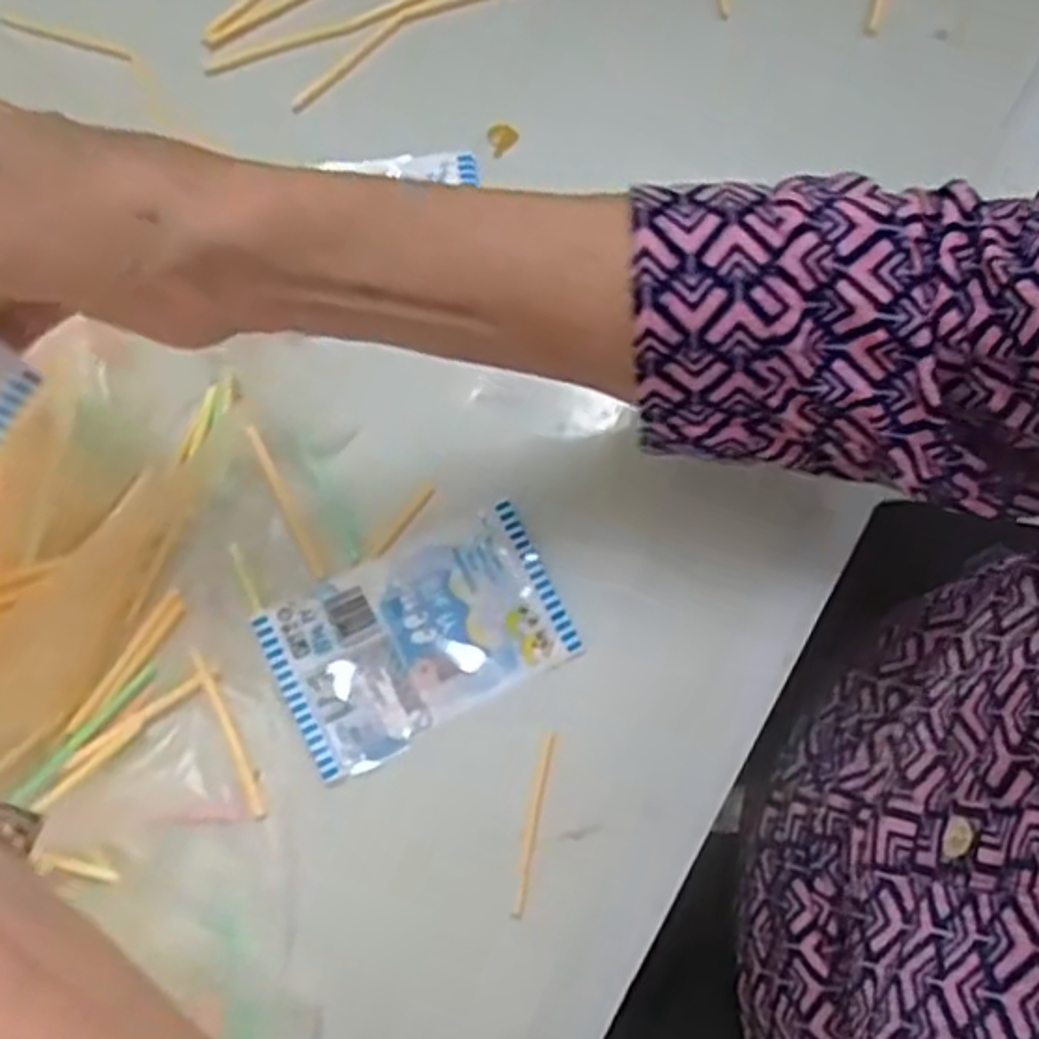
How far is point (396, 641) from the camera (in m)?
0.402
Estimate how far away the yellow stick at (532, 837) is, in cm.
39.2
